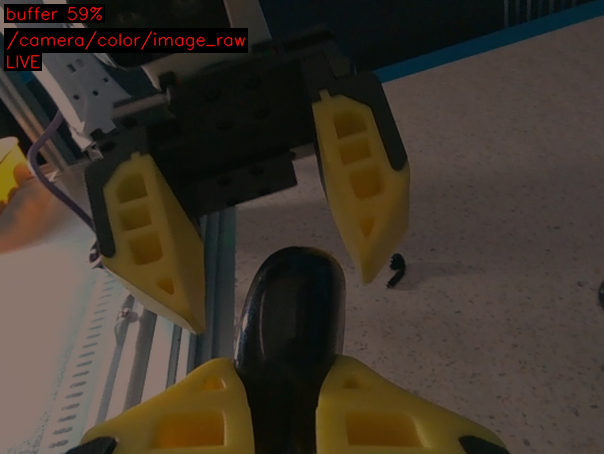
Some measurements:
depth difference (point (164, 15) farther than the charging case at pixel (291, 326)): 4.4 centimeters
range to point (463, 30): 76.1 centimeters
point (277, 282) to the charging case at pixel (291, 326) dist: 1.0 centimeters
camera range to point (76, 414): 37.3 centimeters
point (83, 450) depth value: 5.9 centimeters
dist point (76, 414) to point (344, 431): 39.0 centimeters
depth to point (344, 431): 6.5 centimeters
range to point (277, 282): 9.1 centimeters
